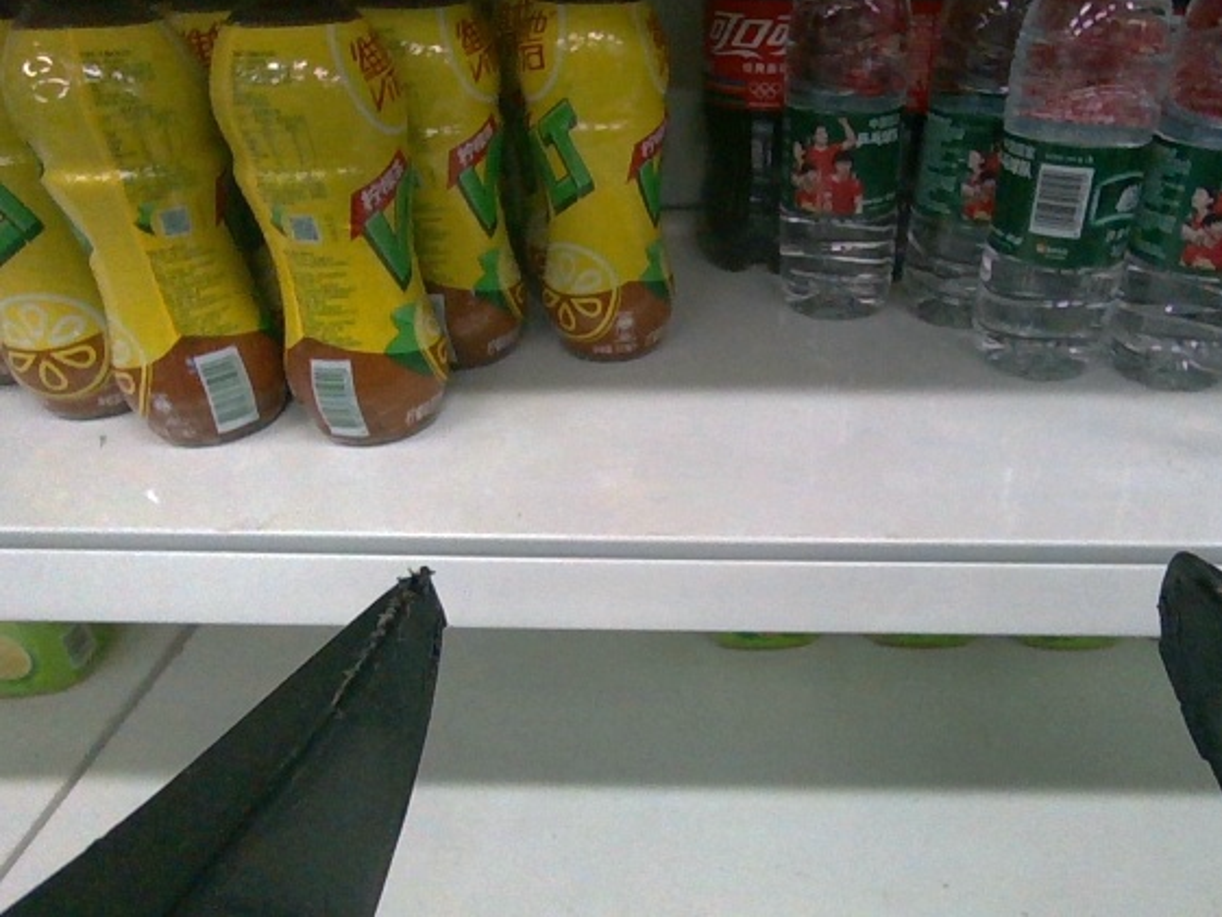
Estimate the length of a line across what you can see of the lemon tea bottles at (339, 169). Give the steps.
True size ≈ 6.2 cm
Opposite edges: (244, 195), (406, 151)
Size in the image = √((406 - 244)² + (195 - 151)²) = 168 px
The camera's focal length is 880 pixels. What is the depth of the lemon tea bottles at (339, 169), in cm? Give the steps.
Depth = focal length · true size / size in the image = 880 · 6.2 / 168 = 32.5 cm
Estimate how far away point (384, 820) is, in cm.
8.5
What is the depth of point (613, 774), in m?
0.535
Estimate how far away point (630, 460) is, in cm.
37.7
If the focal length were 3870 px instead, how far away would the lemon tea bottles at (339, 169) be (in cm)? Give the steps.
Depth = focal length · true size / size in the image = 3870 · 6.2 / 168 = 142.8 cm
